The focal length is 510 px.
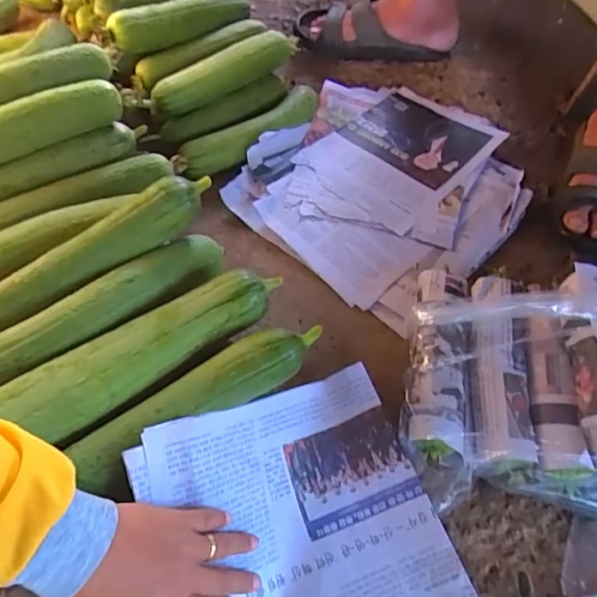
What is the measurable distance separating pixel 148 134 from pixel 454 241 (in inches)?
17.03

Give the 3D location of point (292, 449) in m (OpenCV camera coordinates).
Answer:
(-0.005, 0.145, 0.493)

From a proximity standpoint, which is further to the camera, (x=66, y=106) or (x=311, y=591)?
(x=66, y=106)

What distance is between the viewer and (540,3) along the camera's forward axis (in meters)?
1.092

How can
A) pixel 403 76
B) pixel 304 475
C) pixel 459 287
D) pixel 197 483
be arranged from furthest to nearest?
1. pixel 403 76
2. pixel 459 287
3. pixel 304 475
4. pixel 197 483

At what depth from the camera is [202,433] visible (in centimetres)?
43.0

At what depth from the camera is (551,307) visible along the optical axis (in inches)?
18.87

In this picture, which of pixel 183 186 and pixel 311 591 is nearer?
pixel 311 591

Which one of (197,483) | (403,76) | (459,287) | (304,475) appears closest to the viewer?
(197,483)

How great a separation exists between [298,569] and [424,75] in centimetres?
77.9

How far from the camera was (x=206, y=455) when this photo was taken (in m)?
0.430

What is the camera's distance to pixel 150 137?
2.313 feet

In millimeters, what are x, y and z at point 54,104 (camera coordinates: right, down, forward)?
(-269, -214, 565)

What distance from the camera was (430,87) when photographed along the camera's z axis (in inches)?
33.72

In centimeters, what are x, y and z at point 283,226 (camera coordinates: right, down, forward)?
(-1.9, -9.1, 65.0)

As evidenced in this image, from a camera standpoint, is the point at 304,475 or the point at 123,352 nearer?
the point at 123,352

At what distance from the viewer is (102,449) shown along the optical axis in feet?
1.339

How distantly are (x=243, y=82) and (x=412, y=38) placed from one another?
1.065 feet

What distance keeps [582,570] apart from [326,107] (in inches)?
25.65

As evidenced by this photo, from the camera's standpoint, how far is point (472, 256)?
639 millimetres

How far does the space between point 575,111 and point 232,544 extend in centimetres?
77.7

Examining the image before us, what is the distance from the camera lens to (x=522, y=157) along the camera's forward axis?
77.8cm

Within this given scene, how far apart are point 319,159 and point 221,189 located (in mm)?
151
